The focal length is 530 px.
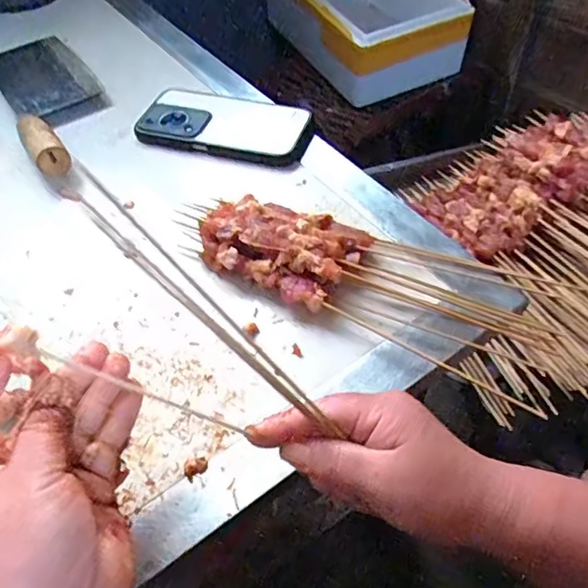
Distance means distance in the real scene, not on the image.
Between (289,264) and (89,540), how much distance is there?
0.750 ft

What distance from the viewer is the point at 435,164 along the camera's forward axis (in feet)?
2.25

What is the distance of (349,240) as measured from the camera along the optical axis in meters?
0.41

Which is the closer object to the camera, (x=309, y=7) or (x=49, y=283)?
(x=49, y=283)

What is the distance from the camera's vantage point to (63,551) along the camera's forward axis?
8.40 inches

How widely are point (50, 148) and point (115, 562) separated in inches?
14.82

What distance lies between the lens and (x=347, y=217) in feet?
1.50

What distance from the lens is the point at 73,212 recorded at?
18.77 inches

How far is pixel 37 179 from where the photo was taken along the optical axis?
0.50m

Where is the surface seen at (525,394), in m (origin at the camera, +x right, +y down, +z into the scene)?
(0.220, 0.096, 0.497)

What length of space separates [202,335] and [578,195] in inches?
17.12

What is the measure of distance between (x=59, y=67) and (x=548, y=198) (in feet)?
1.87

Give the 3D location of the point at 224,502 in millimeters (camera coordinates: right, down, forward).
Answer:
(-41, 124, 312)

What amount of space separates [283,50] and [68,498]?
0.96 metres

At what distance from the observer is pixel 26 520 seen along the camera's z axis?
0.21 meters

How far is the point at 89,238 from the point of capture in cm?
45.5

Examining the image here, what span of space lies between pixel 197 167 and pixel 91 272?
0.472 ft

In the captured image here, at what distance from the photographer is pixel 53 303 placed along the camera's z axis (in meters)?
0.41

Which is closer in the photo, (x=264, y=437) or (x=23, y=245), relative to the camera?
(x=264, y=437)

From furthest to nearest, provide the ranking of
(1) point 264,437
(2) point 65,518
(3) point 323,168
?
(3) point 323,168, (1) point 264,437, (2) point 65,518

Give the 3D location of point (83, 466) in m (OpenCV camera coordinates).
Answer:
(-0.108, 0.088, 0.269)

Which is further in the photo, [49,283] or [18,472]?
[49,283]

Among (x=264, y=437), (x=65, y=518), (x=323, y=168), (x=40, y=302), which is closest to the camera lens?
(x=65, y=518)
